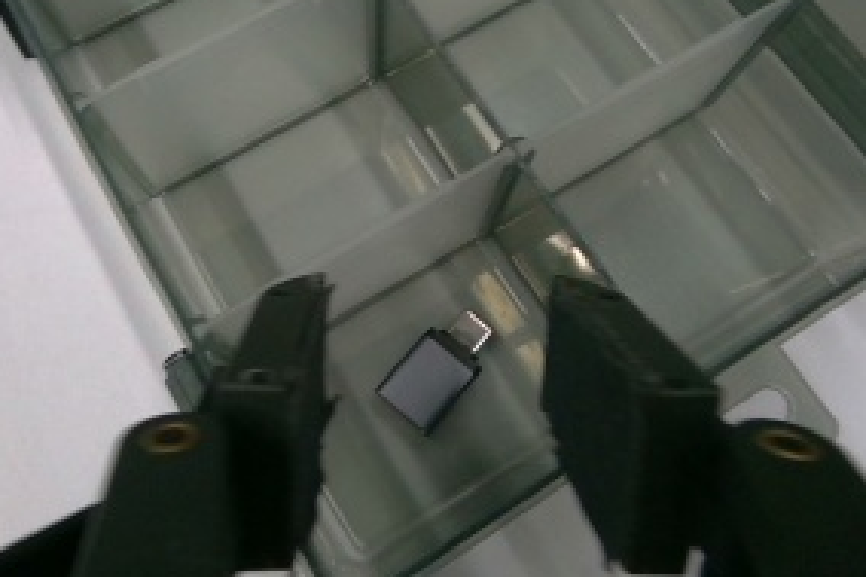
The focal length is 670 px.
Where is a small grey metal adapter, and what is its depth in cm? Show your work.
Location: (428, 370)
Endpoints: (402, 413), (477, 320)
Size in pixels = √((477 - 402)² + (413 - 320)²) = 119 px
Real size ≈ 2.7 cm
Depth = focal length × real size / size in pixels = 670 × 2.7 / 119 = 15.2 cm
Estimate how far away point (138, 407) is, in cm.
14.7
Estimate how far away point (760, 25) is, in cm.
12.7
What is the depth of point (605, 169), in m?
0.160
